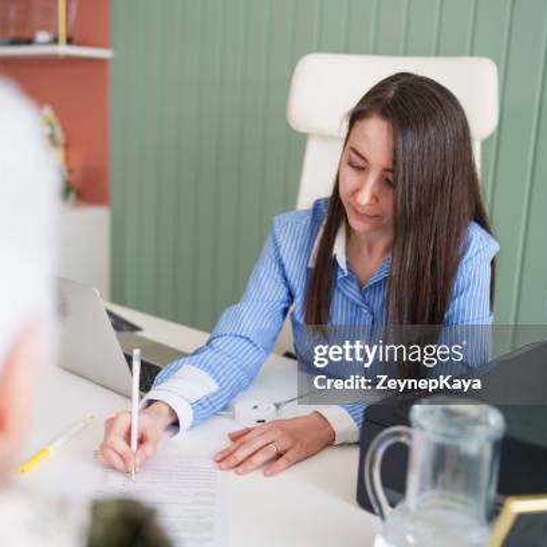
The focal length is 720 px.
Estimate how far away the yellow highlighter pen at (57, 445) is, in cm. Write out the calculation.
Opposite edges: (19, 472), (93, 416)
Physical size parallel to the image plane ≈ 13.0 cm
Size in pixels = sqrt((93 - 19)^2 + (472 - 416)^2) = 93 px
Distance from the camera = focal length * physical size / size in pixels = 720 * 13.0 / 93 = 100.6 cm
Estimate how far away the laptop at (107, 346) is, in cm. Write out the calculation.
Opposite edges: (59, 278), (169, 358)
Physical size parallel to the image plane ≈ 22.7 cm
Size in pixels = sqrt((169 - 59)^2 + (358 - 278)^2) = 136 px
Distance from the camera = focal length * physical size / size in pixels = 720 * 22.7 / 136 = 120.2 cm
